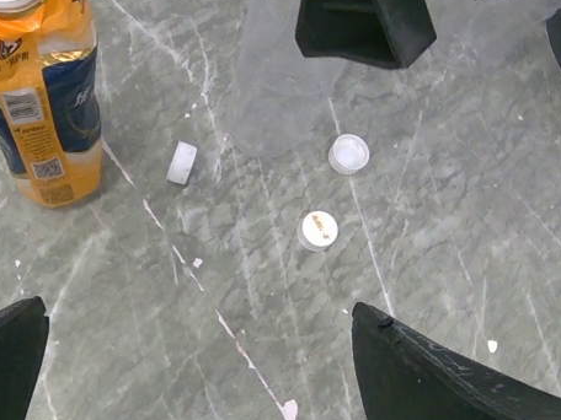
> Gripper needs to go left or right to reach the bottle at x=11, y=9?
left
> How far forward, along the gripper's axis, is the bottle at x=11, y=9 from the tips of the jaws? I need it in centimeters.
12.1 cm
